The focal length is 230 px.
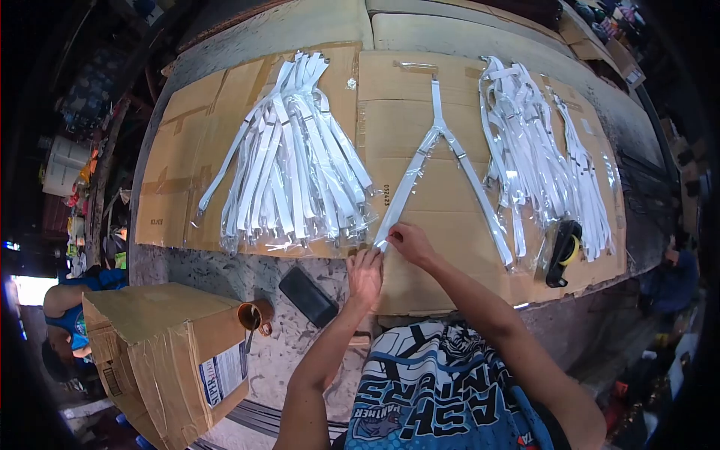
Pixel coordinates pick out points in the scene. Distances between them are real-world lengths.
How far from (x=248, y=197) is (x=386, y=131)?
41.6 centimetres

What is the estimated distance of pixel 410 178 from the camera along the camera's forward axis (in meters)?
0.574

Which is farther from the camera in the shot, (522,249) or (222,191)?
(222,191)

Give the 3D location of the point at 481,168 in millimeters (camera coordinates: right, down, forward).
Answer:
(325, -168, 567)

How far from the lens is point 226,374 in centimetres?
43.1

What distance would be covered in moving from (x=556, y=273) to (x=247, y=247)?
847 millimetres

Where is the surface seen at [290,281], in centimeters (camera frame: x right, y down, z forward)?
(-19.3, 13.9, 57.8)

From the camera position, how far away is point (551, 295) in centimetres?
49.5

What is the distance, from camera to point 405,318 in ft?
1.760

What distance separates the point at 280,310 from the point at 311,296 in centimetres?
10.6

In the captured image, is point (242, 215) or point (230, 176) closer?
point (242, 215)

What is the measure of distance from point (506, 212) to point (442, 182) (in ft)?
0.662

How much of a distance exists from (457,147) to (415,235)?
301 millimetres

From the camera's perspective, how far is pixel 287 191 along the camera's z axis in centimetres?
56.8

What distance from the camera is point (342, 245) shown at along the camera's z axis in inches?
22.28

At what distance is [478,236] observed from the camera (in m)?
0.551

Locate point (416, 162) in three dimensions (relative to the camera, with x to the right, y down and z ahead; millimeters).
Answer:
(136, -171, 577)

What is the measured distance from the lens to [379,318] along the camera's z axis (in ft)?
1.801

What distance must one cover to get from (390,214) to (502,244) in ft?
1.029

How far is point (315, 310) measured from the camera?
0.563 metres
